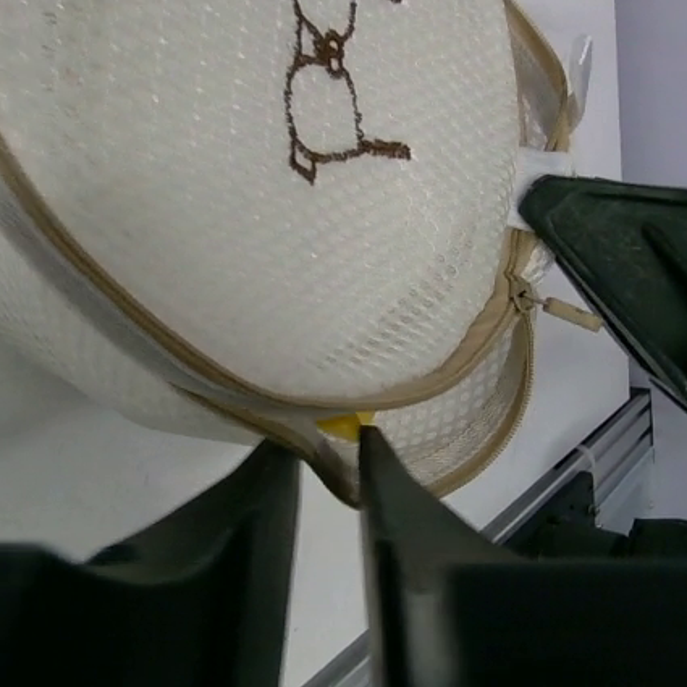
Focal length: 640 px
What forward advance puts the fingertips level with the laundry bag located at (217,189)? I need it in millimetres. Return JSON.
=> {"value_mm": 19}
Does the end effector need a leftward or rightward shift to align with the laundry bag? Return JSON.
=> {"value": "left"}
